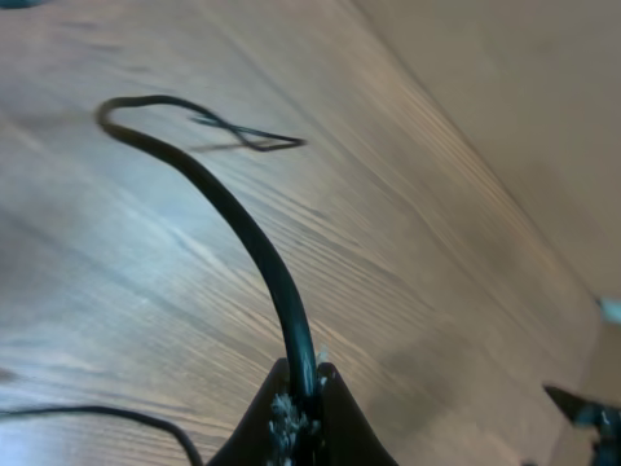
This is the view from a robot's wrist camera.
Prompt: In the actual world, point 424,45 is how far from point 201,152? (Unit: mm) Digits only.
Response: 331

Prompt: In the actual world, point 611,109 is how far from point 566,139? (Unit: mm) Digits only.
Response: 81

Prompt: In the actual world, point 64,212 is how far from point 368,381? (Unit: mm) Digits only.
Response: 452

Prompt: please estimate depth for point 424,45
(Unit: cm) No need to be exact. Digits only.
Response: 56

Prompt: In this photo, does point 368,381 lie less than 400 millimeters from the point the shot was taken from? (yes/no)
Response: no

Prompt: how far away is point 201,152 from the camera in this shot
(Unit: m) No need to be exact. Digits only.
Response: 0.47

